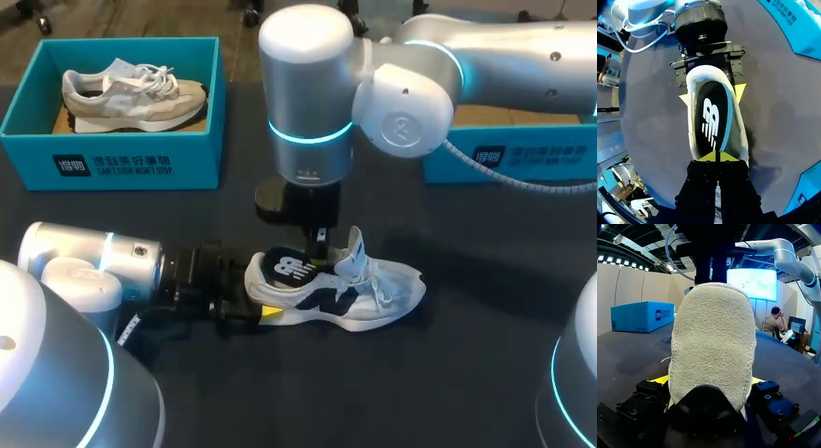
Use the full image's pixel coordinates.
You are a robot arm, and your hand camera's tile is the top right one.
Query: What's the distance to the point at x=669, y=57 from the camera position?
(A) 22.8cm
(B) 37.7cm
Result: (A)
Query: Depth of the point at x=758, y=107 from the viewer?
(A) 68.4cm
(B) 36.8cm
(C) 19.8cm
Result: (C)
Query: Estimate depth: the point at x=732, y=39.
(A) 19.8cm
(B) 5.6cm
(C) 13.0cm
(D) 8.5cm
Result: (A)
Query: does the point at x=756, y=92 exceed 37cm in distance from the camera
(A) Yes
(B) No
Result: (B)
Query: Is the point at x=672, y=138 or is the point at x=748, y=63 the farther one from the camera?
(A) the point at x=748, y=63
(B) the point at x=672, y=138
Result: (B)
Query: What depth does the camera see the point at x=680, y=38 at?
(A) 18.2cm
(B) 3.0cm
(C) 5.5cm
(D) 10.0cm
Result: (D)
